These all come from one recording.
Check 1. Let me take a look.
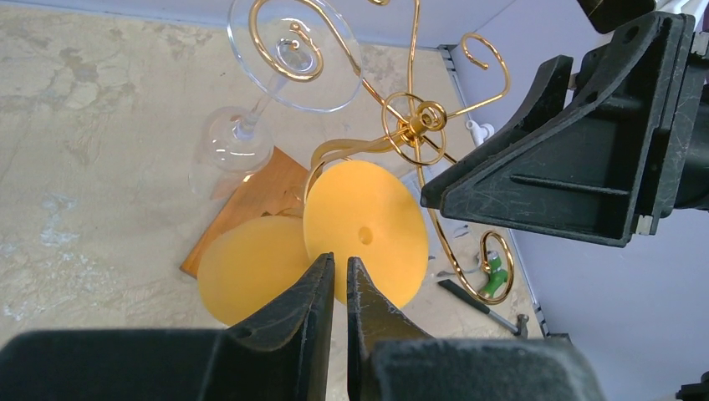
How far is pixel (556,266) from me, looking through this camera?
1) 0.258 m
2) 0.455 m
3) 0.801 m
3
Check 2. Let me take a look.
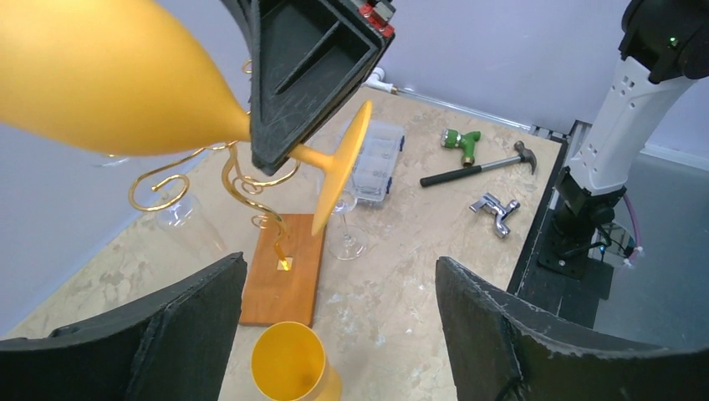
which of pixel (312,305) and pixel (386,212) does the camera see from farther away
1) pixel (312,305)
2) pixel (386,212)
2
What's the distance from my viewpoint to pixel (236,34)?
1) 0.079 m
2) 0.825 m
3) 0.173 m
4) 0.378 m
2
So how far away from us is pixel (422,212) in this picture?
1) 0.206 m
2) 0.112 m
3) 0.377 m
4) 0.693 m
4
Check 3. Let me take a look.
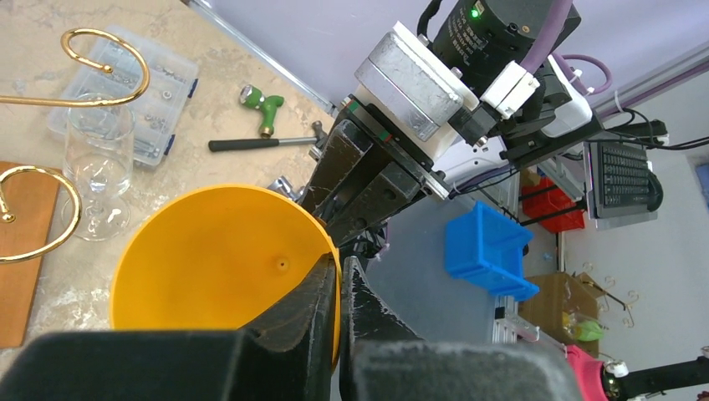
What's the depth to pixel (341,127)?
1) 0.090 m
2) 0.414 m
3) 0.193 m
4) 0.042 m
3
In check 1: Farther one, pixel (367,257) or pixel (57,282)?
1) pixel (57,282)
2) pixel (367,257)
1
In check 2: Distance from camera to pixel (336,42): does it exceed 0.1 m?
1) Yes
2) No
1
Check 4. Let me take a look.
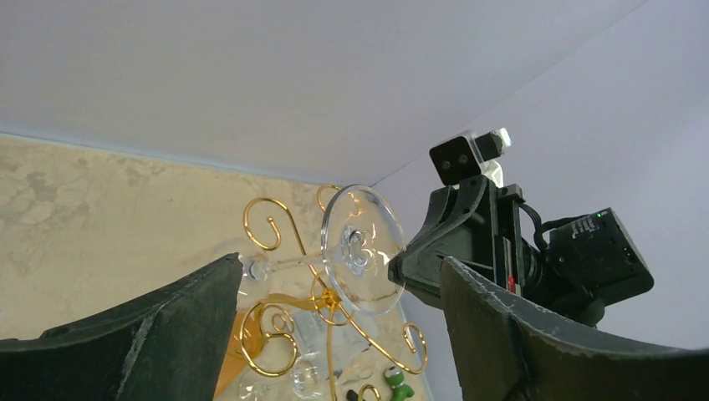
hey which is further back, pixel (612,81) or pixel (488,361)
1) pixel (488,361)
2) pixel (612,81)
2
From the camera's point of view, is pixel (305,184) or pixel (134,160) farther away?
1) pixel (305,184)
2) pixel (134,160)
1
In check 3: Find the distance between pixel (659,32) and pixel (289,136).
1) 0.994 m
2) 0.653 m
2
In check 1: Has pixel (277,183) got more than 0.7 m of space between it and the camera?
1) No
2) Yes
1
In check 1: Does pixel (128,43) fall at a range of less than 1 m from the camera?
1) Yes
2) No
1
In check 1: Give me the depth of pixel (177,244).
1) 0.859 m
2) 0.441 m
2
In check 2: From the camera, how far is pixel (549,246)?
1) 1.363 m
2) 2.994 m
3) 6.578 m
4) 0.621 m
4
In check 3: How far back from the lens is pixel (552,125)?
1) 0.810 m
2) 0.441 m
2
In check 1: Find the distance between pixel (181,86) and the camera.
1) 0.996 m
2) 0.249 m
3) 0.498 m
3
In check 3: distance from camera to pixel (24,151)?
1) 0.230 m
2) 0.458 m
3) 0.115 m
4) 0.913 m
2
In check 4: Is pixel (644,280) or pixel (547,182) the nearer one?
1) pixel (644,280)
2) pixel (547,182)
1
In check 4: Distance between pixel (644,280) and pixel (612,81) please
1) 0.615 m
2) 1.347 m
1
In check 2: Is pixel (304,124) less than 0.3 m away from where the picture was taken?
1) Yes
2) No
1
